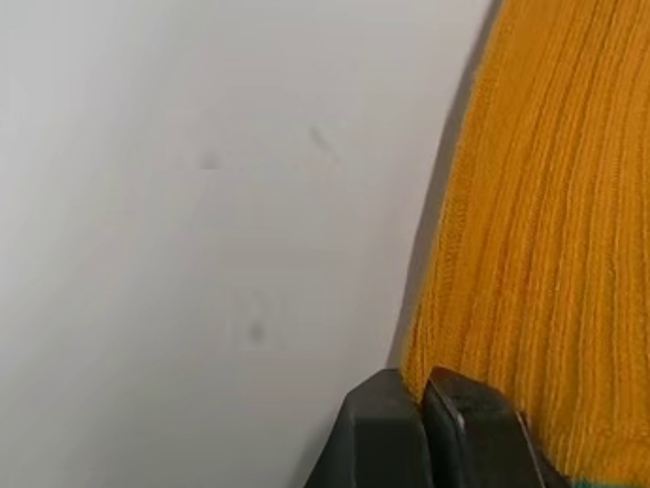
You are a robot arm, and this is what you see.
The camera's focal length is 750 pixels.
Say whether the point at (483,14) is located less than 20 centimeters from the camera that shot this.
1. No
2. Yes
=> 2
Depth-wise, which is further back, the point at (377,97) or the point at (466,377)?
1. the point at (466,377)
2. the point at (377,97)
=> 2
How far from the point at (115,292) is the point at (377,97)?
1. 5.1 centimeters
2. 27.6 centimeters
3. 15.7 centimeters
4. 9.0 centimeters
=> 1
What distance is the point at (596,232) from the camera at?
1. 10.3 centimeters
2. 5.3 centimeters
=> 1
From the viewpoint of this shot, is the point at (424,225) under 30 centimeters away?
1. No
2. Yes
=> 2
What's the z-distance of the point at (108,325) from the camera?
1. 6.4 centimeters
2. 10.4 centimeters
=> 2
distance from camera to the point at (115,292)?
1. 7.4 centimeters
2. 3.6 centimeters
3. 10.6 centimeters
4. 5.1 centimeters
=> 3
